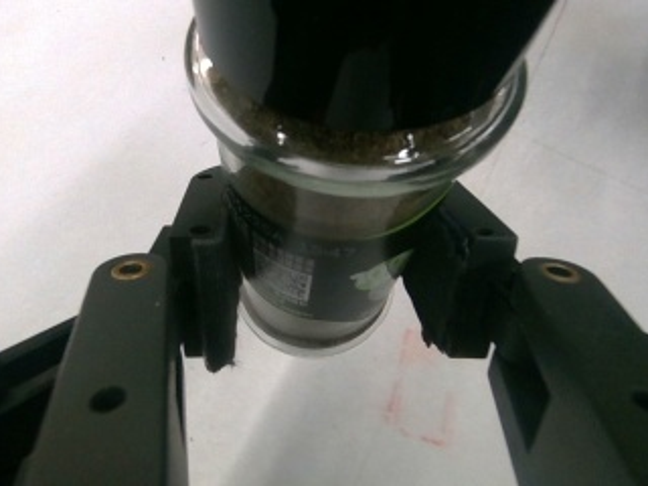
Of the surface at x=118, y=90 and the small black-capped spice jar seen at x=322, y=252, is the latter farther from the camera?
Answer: no
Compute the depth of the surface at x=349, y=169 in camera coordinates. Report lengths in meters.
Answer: ~0.061 meters
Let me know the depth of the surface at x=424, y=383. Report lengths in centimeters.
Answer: ~18.9 centimeters
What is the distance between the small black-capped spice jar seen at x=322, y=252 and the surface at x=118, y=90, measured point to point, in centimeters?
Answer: ~22.2 centimeters
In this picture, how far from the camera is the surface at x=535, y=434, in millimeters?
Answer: ~71 millimeters
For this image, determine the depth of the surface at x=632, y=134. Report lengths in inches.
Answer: ~11.4 inches
